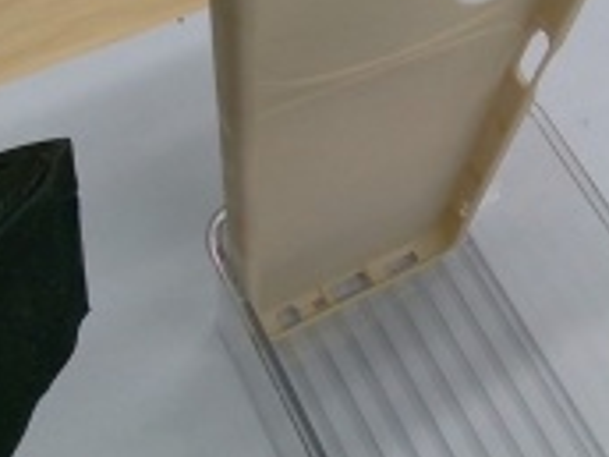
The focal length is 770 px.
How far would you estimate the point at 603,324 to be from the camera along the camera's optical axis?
267 mm

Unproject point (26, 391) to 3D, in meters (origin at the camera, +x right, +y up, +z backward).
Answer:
(-0.030, -0.018, -0.086)

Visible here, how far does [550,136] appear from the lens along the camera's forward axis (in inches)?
11.57

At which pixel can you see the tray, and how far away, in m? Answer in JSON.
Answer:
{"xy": [501, 451], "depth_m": 0.246}

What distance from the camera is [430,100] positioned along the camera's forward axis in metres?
0.183

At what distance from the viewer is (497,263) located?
0.272 metres

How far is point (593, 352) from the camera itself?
0.863 ft

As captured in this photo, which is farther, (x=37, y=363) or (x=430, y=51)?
(x=430, y=51)

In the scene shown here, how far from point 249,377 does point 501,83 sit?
0.121m

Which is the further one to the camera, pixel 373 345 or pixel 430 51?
pixel 373 345

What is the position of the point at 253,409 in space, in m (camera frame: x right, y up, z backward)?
(-0.016, -0.056, -0.243)

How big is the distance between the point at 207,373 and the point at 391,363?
59 millimetres

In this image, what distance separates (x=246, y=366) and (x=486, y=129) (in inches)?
4.19

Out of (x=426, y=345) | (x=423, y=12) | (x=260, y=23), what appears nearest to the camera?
(x=260, y=23)

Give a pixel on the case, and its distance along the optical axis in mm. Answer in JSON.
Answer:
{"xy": [384, 97], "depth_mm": 171}

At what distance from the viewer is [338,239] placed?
0.229m

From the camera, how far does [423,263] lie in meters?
0.263

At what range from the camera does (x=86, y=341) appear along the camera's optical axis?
24.7 centimetres

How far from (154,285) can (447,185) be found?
0.101 metres
